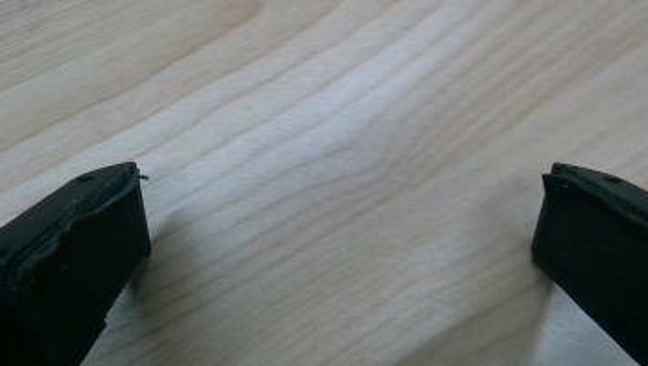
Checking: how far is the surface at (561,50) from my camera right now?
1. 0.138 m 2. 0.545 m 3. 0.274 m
1.
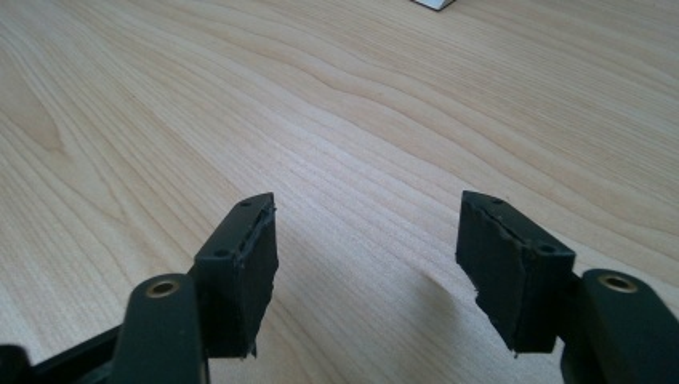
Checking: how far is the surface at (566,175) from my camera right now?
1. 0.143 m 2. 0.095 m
1.
